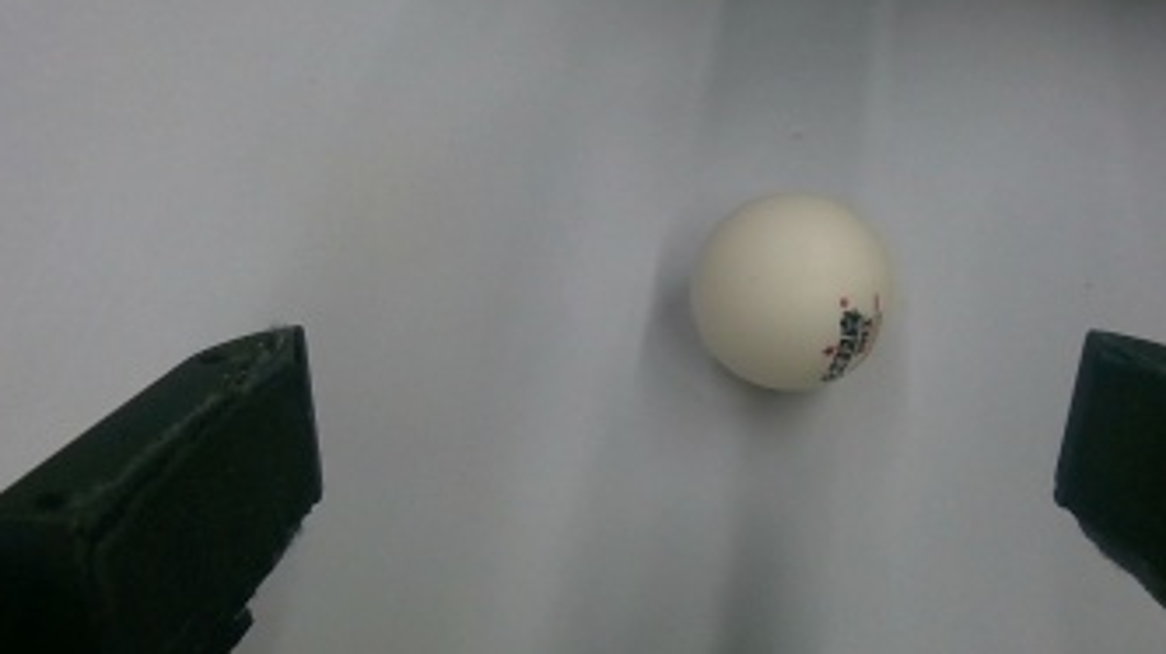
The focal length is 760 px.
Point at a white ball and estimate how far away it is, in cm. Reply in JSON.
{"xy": [793, 285], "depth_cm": 13.9}
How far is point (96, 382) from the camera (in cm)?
17.7
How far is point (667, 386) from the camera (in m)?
0.172
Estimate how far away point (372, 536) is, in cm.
15.9
